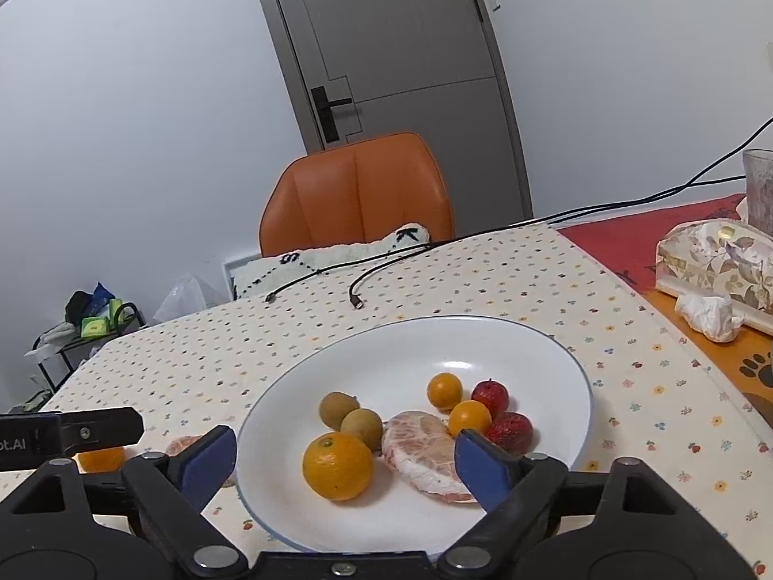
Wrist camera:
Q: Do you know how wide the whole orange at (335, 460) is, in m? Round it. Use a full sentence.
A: The width across the whole orange at (335, 460) works out to 0.04 m.
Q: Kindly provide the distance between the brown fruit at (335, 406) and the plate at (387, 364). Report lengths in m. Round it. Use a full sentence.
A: The brown fruit at (335, 406) and the plate at (387, 364) sit about 0.06 m from each other.
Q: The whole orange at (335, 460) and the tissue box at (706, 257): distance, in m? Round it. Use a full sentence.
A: Between the whole orange at (335, 460) and the tissue box at (706, 257), the distance is 0.33 m.
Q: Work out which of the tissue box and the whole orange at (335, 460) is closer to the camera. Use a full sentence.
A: Between the tissue box and the whole orange at (335, 460), the one that comes first in depth is the whole orange.
